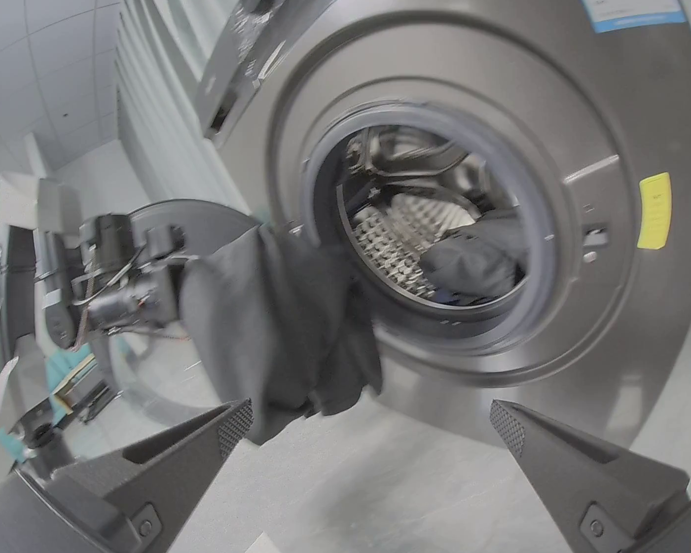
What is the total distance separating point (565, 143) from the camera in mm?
125

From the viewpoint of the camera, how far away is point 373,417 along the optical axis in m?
0.646

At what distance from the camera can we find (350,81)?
0.664ft

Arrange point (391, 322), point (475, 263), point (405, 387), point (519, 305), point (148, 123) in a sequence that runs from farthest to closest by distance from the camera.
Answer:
point (148, 123)
point (405, 387)
point (391, 322)
point (475, 263)
point (519, 305)

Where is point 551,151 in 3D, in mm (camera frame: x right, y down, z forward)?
(144, -90, 136)

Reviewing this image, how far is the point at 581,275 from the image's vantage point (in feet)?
0.536

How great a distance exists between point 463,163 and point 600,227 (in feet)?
1.127

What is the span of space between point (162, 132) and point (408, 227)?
204.0 centimetres

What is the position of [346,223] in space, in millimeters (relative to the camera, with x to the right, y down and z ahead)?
(1, -90, 426)

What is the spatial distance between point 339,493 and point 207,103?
2.695 ft

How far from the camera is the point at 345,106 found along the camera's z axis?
8.79 inches

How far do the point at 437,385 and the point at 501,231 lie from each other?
27.4 centimetres

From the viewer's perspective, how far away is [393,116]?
195 millimetres

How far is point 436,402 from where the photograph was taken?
438 mm

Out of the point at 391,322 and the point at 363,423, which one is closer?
the point at 391,322

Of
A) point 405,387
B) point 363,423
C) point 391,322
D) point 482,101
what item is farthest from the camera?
point 363,423

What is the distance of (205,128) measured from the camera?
0.368m

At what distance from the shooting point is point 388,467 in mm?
497

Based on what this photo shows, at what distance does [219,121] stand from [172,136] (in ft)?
5.416

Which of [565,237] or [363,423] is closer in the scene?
[565,237]

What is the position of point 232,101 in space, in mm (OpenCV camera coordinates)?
(-164, -244, 303)

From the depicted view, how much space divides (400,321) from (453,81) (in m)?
0.332

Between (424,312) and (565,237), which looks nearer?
(565,237)
